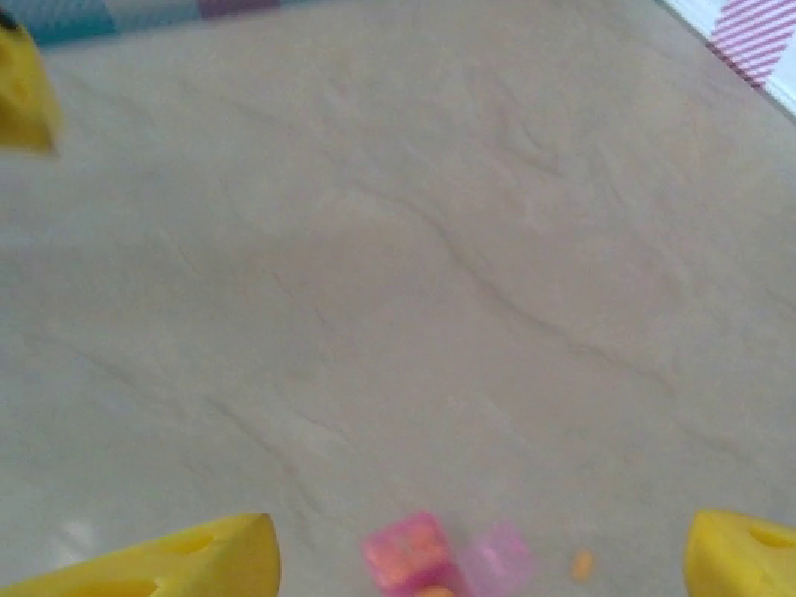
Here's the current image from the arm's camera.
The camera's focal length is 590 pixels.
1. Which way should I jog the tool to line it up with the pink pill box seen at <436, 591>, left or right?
Left
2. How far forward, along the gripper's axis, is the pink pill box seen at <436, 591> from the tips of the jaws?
About 14.0 centimeters
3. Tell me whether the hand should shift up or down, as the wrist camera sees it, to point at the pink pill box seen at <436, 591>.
Down
